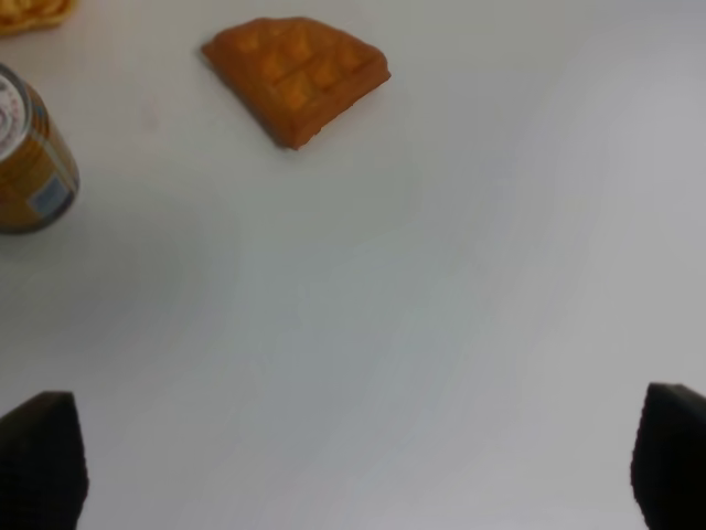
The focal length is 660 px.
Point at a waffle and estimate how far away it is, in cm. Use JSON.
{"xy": [296, 72], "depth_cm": 40.2}
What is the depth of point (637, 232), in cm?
45.4
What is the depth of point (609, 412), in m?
0.418
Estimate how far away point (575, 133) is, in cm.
46.4
